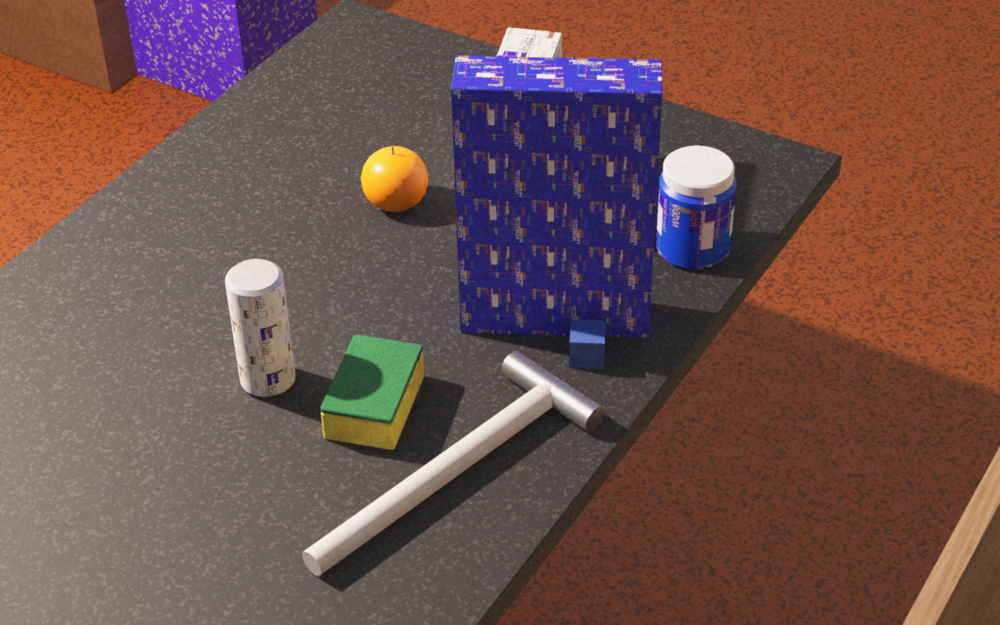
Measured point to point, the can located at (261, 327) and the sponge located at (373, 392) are 0.12 m apart.
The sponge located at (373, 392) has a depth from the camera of 1.62 m.
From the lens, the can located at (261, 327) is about 1.62 m away.
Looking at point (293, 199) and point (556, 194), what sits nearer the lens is point (556, 194).
